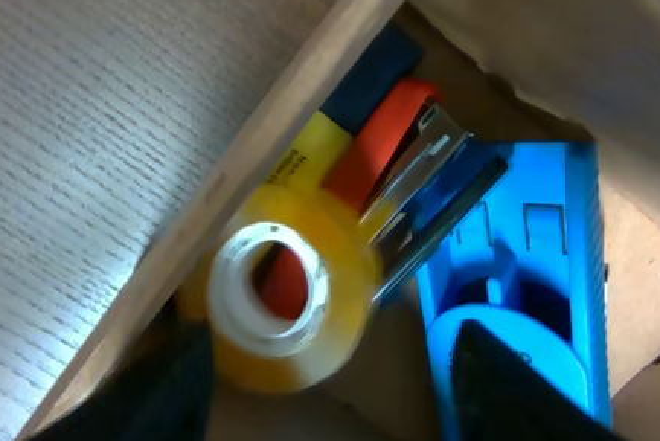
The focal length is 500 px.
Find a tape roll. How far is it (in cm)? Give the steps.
Pixel: (279, 353)
Edges: (226, 378), (348, 208)
Span in pixels = √((348 - 226)² + (378 - 208)²) = 209 px
Real span ≈ 6.1 cm
Depth = focal length · real span / span in pixels = 500 · 6.1 / 209 = 14.6 cm
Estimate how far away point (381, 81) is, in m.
0.14
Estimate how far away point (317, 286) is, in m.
0.14
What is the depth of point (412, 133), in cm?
13.8
